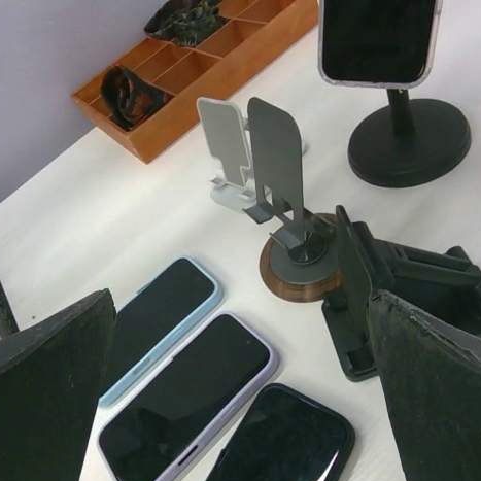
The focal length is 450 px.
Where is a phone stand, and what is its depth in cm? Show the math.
Position in the image: (297, 260)
Endpoints: (261, 100), (310, 301)
Apparent size = √((310 − 261)² + (301 − 100)²) = 207 px
Real size ≈ 16.2 cm
Depth = focal length × real size ÷ apparent size = 450 × 16.2 ÷ 207 = 35.2 cm
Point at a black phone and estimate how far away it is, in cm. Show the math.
Position in the image: (376, 31)
Endpoints: (320, 44), (433, 44)
Apparent size = 433 − 320 = 113 px
Real size ≈ 7.2 cm
Depth = focal length × real size ÷ apparent size = 450 × 7.2 ÷ 113 = 28.7 cm
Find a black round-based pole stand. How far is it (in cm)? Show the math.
Position in the image: (409, 144)
Endpoints: (356, 128), (462, 158)
Apparent size = √((462 − 356)² + (158 − 128)²) = 110 px
Real size ≈ 10.9 cm
Depth = focal length × real size ÷ apparent size = 450 × 10.9 ÷ 110 = 44.6 cm
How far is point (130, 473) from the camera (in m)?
0.321
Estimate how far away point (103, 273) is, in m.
0.496
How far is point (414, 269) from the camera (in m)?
0.272
